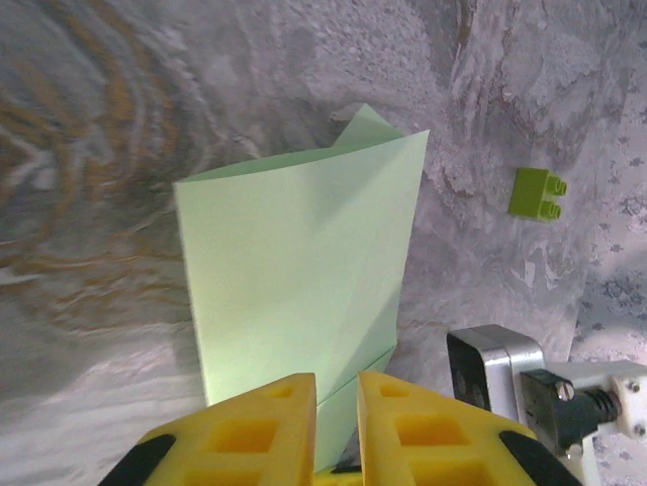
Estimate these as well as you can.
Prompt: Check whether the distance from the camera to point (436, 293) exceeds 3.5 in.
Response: yes

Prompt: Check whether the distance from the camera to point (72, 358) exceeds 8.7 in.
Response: no

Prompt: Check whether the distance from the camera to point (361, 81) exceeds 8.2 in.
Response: no

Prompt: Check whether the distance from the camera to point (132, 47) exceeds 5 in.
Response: no

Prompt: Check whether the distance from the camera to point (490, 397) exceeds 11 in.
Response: no

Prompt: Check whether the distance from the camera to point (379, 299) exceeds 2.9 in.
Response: yes

